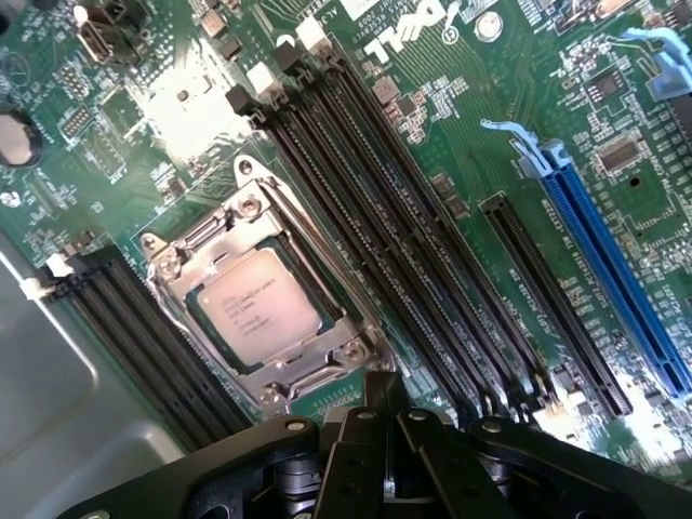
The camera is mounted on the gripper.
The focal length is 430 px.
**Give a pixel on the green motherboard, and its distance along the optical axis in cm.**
(x=455, y=142), 14.0cm

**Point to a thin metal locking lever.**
(x=307, y=242)

